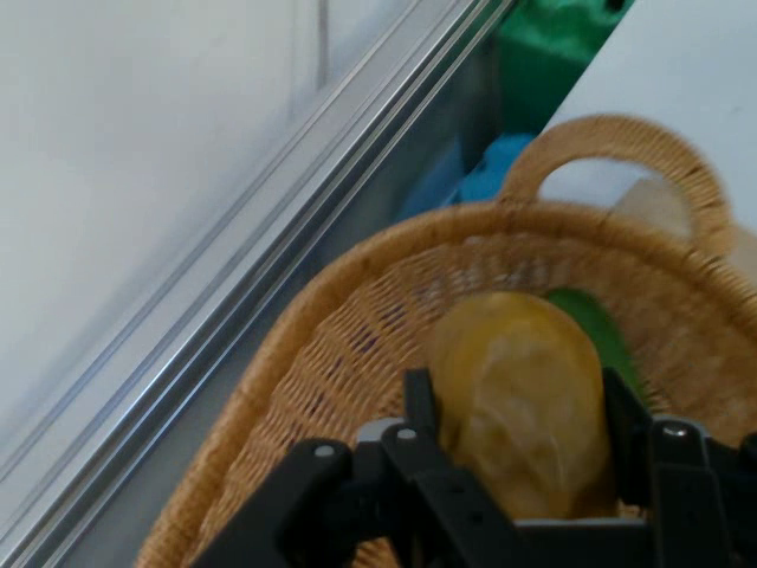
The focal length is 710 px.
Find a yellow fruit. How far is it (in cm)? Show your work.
Position in the image: (516, 372)
Edges: (441, 416), (602, 396)
Span in pixels = sqrt((602 - 441)**2 + (416 - 396)**2) = 162 px
True span ~ 3.7 cm
Depth = focal length * true span / span in pixels = 710 * 3.7 / 162 = 16.2 cm
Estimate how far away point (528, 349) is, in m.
0.166
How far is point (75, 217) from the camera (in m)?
0.449
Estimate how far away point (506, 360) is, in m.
0.164
